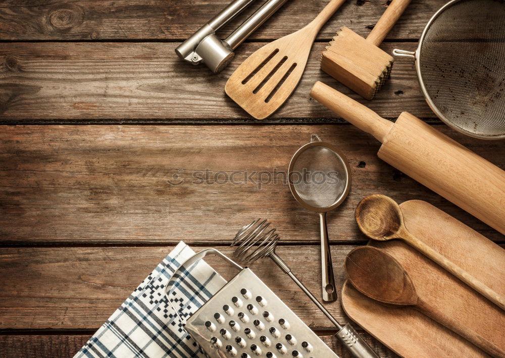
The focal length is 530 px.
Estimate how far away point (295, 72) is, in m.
0.650
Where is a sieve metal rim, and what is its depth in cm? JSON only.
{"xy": [346, 169], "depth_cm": 62.7}
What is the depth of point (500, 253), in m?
0.599
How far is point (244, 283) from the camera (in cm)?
55.7
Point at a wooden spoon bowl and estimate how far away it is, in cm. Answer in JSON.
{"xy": [380, 276], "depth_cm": 59.3}
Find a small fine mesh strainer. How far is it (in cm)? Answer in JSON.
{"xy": [321, 193], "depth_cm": 63.0}
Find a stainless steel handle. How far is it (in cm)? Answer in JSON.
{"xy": [326, 264], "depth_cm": 61.4}
